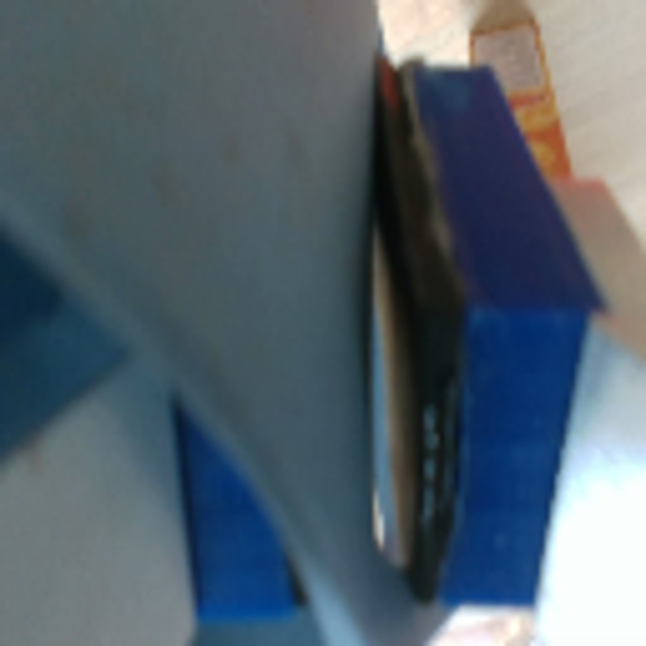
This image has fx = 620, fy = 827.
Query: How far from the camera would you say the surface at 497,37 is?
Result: approx. 32.6 cm
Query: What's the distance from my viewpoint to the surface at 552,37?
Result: approx. 32.6 cm
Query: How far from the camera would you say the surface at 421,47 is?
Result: approx. 33.7 cm
